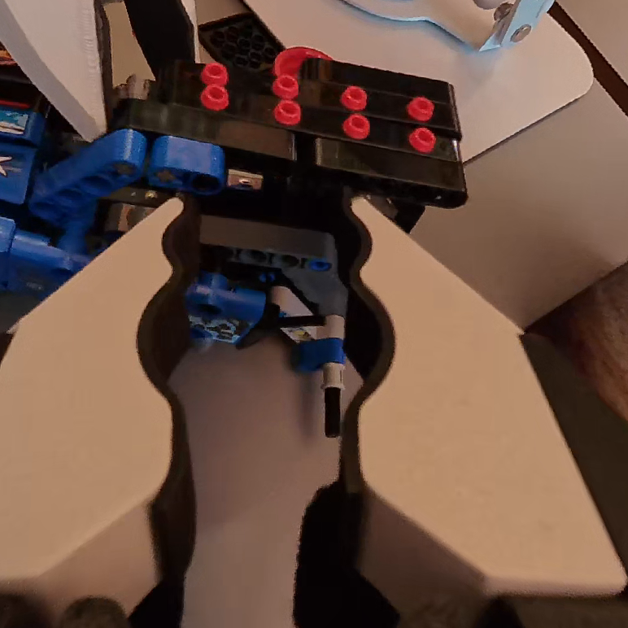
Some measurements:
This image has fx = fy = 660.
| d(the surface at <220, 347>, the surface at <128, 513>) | 14 cm |
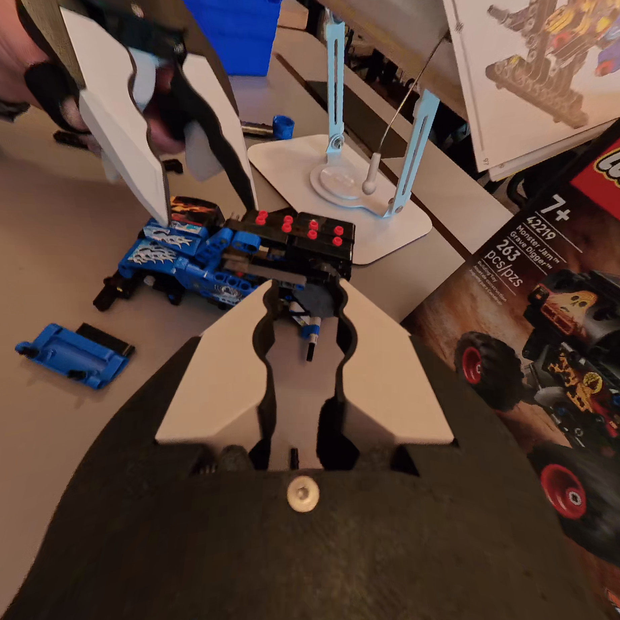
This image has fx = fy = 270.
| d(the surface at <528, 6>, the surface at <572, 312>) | 15 cm |
